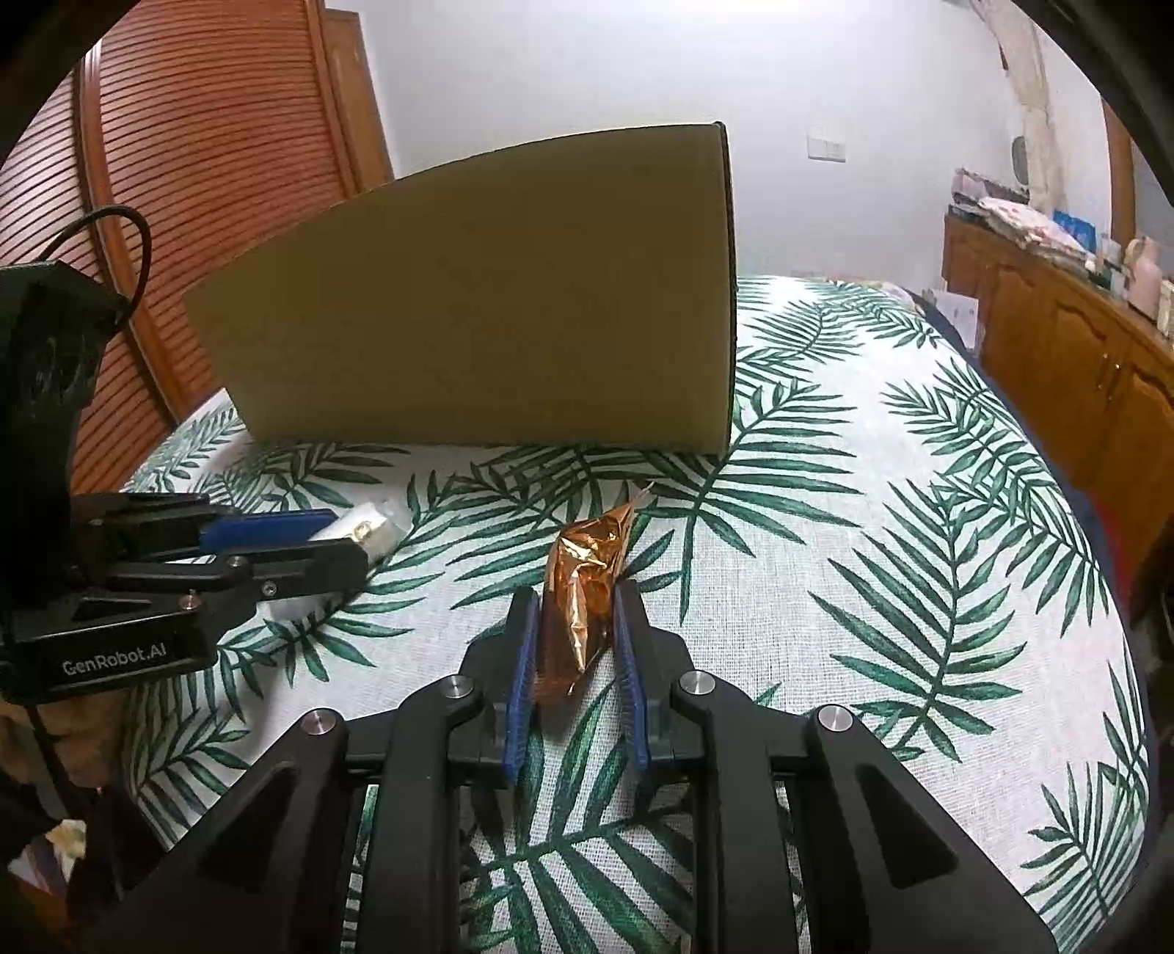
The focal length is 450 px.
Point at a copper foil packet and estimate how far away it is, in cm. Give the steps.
Pixel: (585, 561)
Edges: (545, 584), (611, 602)
Span in pixels = sqrt((611 - 545)^2 + (602 - 584)^2) = 68 px
Real span: about 1.8 cm
Distance from the camera = focal length * real span / span in pixels = 450 * 1.8 / 68 = 11.9 cm
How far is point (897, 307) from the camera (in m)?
0.275
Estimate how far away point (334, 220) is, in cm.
13.5
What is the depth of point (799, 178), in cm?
138.5
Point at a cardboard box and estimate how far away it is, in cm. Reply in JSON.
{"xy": [536, 293], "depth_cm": 14.4}
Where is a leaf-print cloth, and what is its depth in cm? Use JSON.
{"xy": [882, 551], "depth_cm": 12.5}
